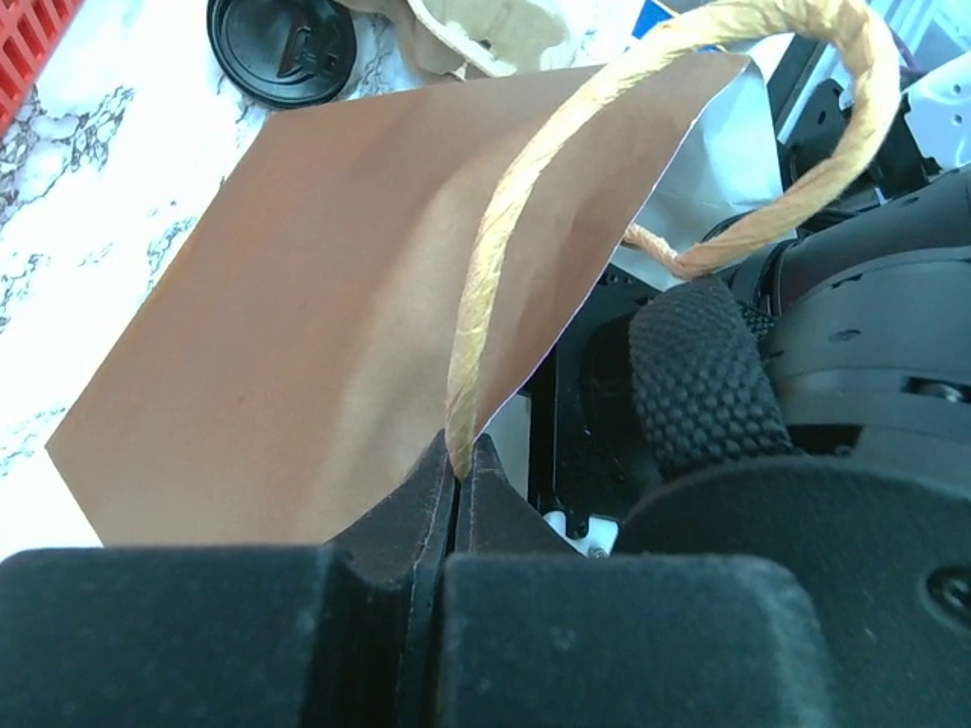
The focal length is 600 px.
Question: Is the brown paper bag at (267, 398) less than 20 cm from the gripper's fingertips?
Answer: Yes.

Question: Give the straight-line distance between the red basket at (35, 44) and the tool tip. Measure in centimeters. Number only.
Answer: 38.4

